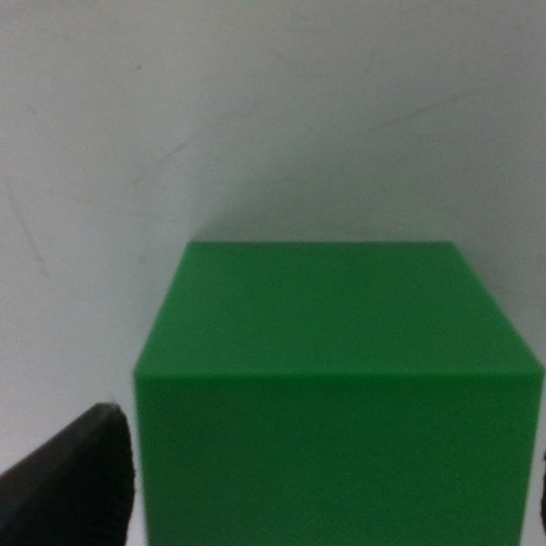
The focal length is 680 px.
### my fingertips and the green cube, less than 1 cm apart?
no

